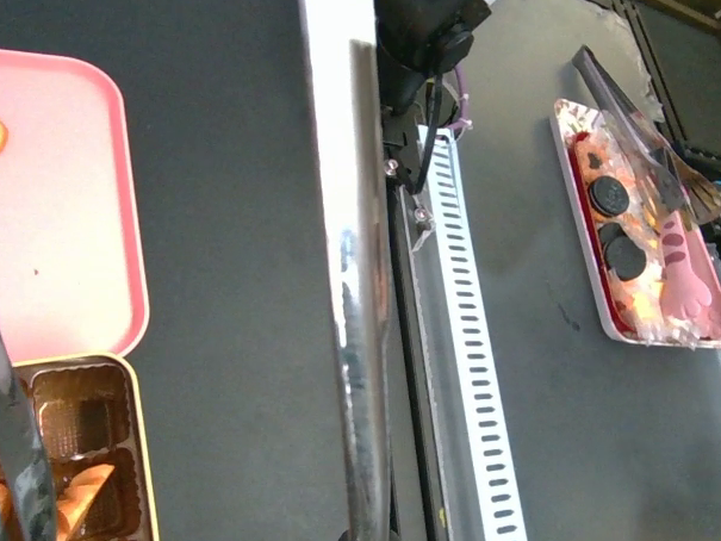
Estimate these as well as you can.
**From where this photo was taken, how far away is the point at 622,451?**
46.2 centimetres

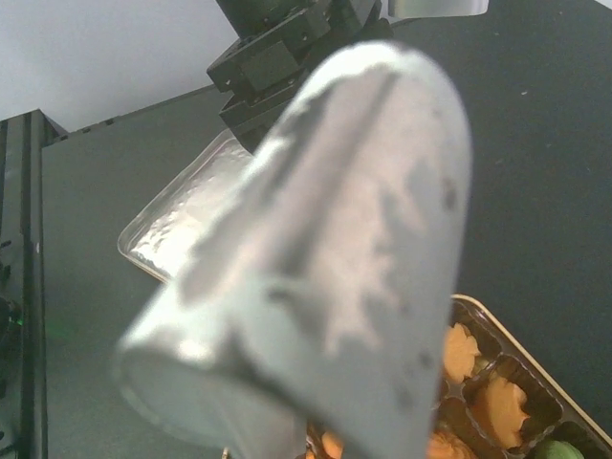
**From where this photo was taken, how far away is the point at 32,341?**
33.5 centimetres

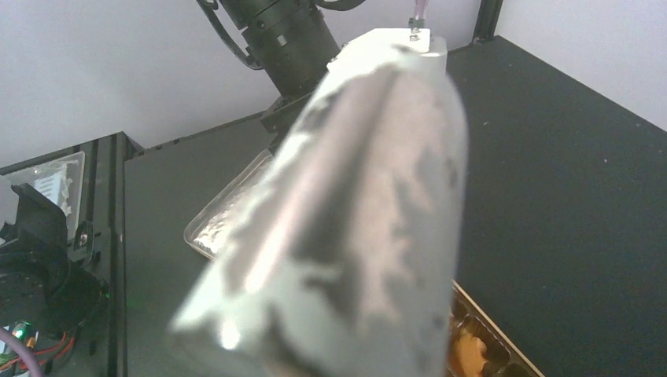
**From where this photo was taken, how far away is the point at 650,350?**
29.3 centimetres

